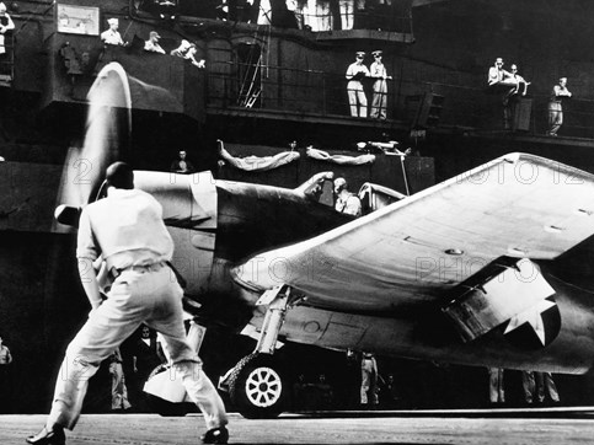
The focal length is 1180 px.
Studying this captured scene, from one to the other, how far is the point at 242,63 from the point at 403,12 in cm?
473

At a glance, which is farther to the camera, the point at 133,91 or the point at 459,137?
the point at 459,137

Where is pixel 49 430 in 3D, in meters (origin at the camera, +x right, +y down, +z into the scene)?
(-1.60, 1.35, 7.66)

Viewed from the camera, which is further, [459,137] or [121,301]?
[459,137]

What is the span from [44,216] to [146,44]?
13.4 ft

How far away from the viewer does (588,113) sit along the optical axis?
94.3ft

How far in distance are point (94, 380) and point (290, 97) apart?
331 inches

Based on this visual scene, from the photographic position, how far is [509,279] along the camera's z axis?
54.3 ft

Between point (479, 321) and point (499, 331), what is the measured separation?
2.21ft

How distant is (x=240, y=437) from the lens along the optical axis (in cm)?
947

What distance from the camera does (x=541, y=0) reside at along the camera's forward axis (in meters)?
28.2

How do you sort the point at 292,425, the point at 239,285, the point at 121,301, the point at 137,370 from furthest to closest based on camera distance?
the point at 137,370, the point at 239,285, the point at 292,425, the point at 121,301

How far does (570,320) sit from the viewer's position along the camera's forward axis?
1816 cm

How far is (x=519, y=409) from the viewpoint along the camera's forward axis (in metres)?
21.8

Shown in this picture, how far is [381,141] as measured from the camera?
27249mm

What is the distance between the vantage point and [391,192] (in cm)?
1770

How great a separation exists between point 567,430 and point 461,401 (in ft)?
47.6

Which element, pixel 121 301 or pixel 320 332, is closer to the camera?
pixel 121 301

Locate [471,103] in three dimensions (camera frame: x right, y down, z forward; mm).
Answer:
(4230, -2874, 28701)

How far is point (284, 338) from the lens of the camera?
54.7ft

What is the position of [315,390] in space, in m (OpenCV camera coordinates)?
(0.35, 3.16, 22.31)

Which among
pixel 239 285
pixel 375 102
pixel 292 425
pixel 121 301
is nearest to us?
pixel 121 301

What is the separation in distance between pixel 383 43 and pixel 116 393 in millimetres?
10845
